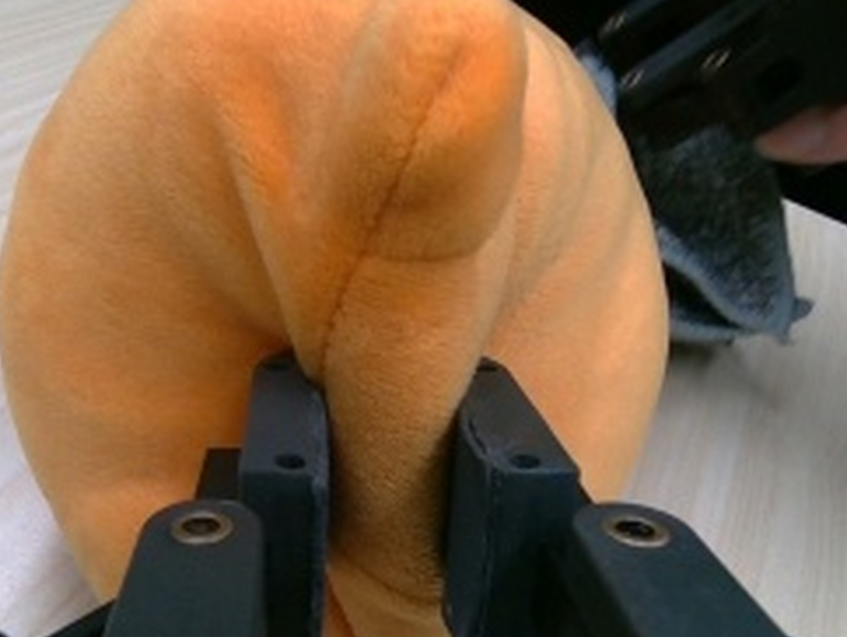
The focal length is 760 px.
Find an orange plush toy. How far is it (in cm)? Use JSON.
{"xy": [330, 180], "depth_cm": 7.8}
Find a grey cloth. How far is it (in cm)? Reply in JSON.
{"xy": [712, 187], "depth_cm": 20.8}
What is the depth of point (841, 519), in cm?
21.7
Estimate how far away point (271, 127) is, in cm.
8.3
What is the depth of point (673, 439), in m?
0.226
